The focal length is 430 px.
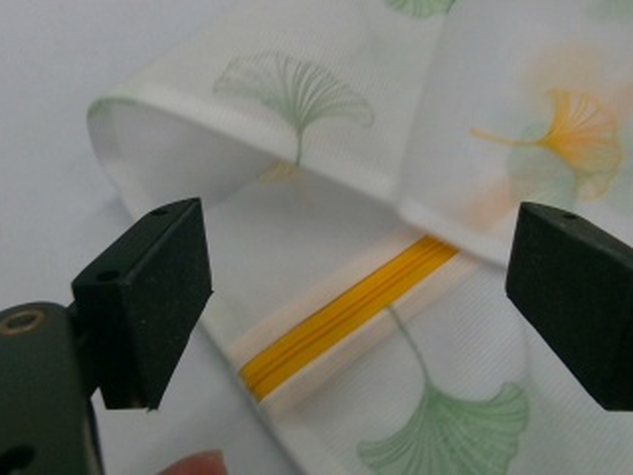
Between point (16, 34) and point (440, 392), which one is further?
point (16, 34)

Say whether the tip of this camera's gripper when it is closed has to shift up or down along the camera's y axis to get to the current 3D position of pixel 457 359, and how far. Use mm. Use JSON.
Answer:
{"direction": "down", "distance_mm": 38}

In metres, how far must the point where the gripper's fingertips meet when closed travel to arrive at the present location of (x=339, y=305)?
0.045

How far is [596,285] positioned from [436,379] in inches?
2.79

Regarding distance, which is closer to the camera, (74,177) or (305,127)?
(305,127)

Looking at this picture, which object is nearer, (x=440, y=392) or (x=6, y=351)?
(x=6, y=351)

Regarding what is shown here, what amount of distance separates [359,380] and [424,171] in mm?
80

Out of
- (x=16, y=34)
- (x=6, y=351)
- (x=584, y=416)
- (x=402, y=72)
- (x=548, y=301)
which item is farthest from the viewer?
(x=16, y=34)

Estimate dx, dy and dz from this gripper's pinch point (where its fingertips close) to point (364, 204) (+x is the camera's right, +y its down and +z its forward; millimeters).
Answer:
(6, -15, 58)

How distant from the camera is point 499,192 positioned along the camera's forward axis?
164 millimetres

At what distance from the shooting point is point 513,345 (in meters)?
0.141

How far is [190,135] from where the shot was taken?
0.182m

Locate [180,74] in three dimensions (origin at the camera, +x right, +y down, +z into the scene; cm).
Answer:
(-4.5, -5.5, 14.5)

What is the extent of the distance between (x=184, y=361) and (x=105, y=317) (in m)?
0.086

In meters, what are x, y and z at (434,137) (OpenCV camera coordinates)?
(0.047, -0.040, 0.171)

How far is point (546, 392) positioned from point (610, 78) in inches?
5.90

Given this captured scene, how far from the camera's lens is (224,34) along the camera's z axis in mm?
156

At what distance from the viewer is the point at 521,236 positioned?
101 mm

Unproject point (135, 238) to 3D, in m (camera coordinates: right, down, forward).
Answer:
(-0.035, 0.000, 0.084)

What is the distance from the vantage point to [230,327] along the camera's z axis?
152mm

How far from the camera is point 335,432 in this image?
13.4cm

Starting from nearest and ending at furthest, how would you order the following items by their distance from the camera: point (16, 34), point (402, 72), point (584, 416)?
point (584, 416) → point (402, 72) → point (16, 34)

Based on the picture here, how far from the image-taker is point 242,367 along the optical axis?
0.143 meters

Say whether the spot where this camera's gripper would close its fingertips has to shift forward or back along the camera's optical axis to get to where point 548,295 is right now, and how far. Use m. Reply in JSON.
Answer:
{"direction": "back", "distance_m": 0.019}

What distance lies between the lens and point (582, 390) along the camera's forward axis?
0.133 metres

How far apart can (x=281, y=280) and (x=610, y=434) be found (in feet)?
0.383
